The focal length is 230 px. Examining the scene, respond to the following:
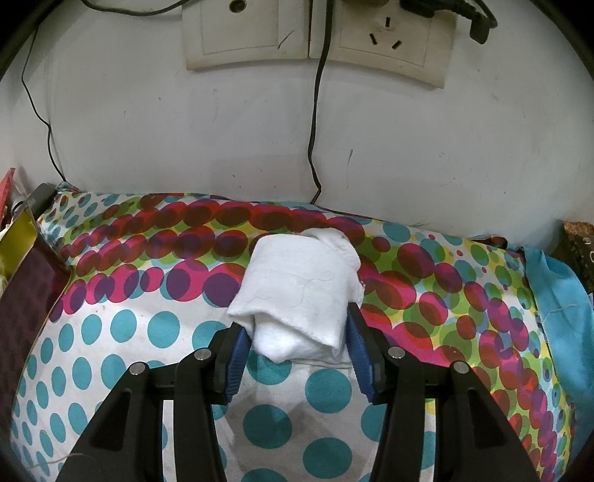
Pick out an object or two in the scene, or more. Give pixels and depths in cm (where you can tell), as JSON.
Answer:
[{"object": "folded white cloth", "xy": [300, 296], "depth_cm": 9.2}, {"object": "white wall", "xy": [408, 156], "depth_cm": 14.1}, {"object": "black cable", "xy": [314, 122]}, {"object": "spotted cloth", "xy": [122, 334], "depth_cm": 10.7}, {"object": "blue fabric", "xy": [557, 296]}]

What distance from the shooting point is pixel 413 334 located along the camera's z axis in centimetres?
11.6

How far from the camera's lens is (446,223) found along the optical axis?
0.174 meters

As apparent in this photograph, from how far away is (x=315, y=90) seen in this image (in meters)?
0.117

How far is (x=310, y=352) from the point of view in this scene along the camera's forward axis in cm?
9.2

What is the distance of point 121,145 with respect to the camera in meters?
0.165

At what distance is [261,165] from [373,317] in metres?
0.135

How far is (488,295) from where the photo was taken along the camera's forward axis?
0.131 m

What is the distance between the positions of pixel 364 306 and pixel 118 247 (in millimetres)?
202

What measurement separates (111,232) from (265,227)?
15.4cm

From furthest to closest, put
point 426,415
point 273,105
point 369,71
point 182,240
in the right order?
point 182,240, point 273,105, point 369,71, point 426,415

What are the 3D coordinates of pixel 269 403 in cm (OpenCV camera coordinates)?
(-1.4, 8.0, 9.2)

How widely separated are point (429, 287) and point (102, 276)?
251 mm

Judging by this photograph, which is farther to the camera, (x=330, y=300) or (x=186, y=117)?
(x=186, y=117)

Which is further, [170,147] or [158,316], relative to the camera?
[170,147]

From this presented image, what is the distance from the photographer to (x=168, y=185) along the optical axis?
200 millimetres

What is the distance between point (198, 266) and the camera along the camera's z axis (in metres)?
0.146

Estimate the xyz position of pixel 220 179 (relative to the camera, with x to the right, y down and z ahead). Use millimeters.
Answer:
(-66, -54, 187)
